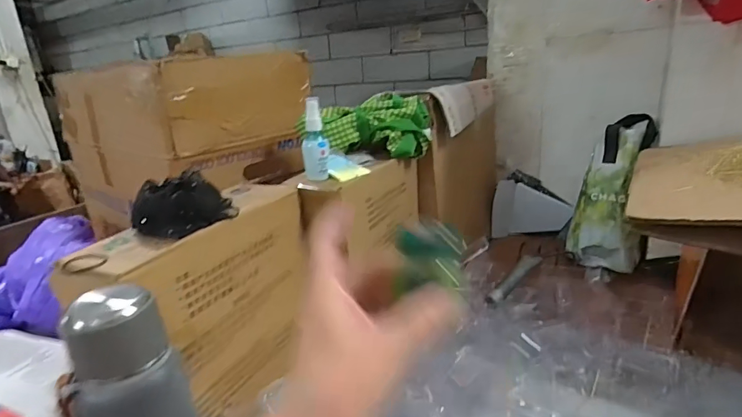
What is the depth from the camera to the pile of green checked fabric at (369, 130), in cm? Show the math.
Opposite edges: (322, 124), (431, 124)
Actual size across the line of sight ~ 19.5 cm
Apparent size = 431 - 322 = 109 px
Focal length ~ 430 px
Distance from the camera = focal length * actual size / apparent size = 430 * 19.5 / 109 = 76.9 cm
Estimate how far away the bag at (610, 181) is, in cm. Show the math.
Opposite edges: (630, 114), (608, 269)
Actual size across the line of sight ~ 31.7 cm
Apparent size = sqrt((630 - 608)**2 + (269 - 114)**2) = 157 px
Distance from the camera = focal length * actual size / apparent size = 430 * 31.7 / 157 = 86.8 cm
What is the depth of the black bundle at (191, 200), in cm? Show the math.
Opposite edges: (131, 226), (232, 201)
Actual size across the line of sight ~ 12.0 cm
Apparent size = sqrt((232 - 131)**2 + (226 - 201)**2) = 104 px
Distance from the camera = focal length * actual size / apparent size = 430 * 12.0 / 104 = 49.6 cm
